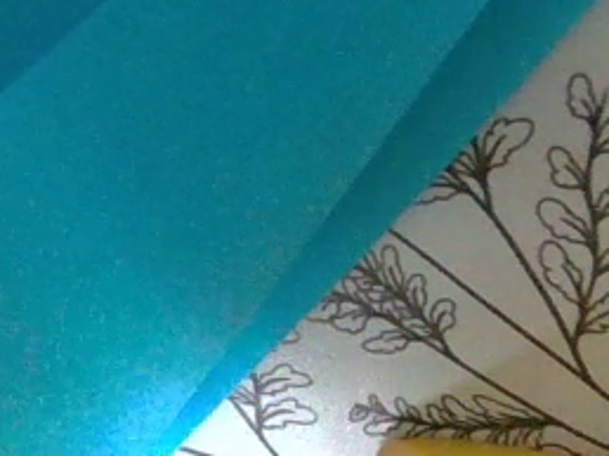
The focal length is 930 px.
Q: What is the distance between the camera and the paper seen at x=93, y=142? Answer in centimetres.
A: 7.9 centimetres
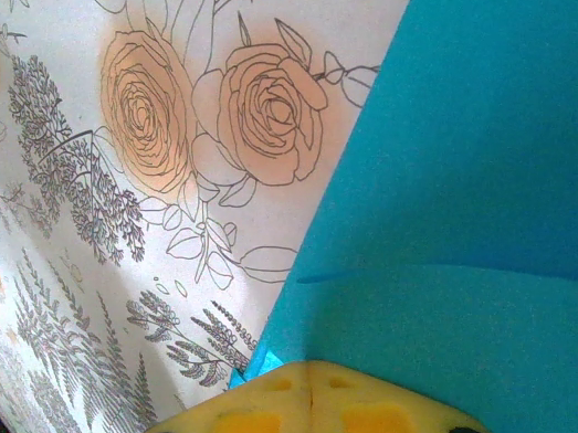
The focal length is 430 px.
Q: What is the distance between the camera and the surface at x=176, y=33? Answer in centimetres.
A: 9.0 centimetres
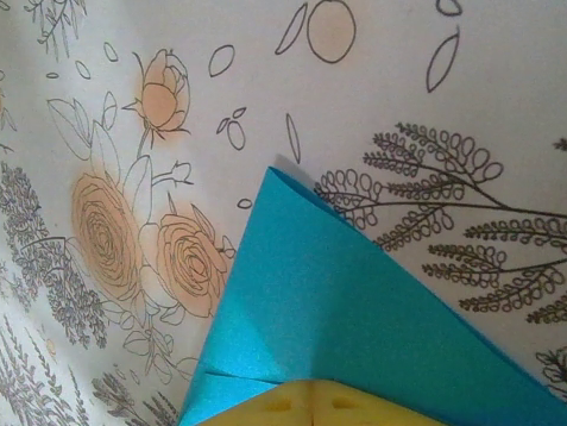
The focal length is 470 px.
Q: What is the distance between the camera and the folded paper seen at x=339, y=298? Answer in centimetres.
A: 8.1 centimetres
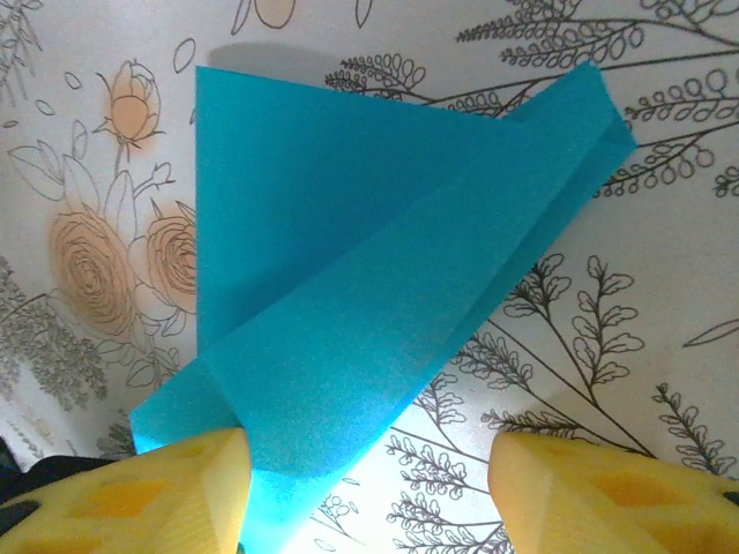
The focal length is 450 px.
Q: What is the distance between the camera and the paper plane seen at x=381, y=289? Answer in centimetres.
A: 8.0 centimetres
